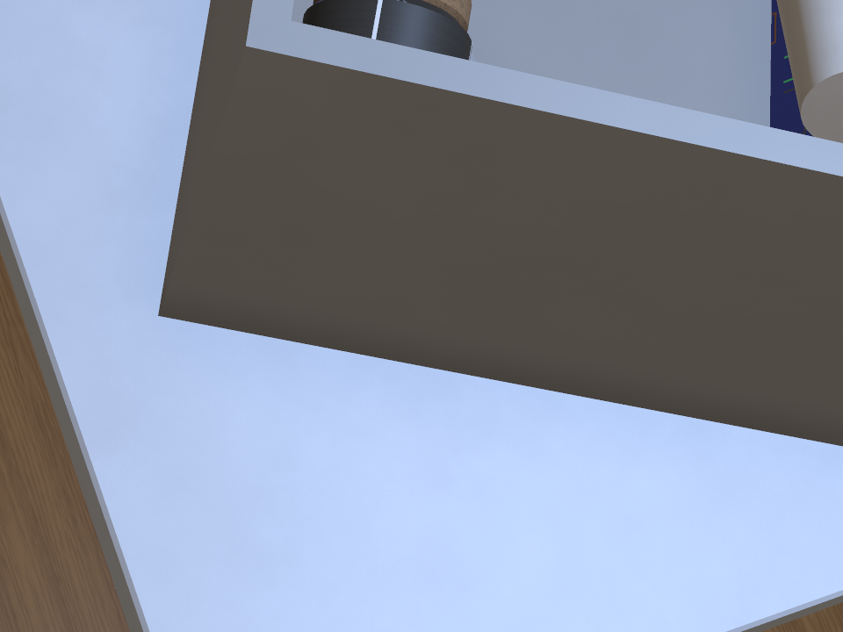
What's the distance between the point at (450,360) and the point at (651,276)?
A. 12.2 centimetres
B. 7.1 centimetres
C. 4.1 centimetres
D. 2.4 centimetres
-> A
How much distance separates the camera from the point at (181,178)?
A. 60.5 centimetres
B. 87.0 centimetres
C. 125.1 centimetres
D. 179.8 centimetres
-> B
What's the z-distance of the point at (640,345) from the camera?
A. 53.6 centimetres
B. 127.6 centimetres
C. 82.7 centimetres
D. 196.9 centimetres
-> C
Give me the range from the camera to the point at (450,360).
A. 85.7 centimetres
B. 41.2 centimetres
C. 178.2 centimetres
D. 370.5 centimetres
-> A
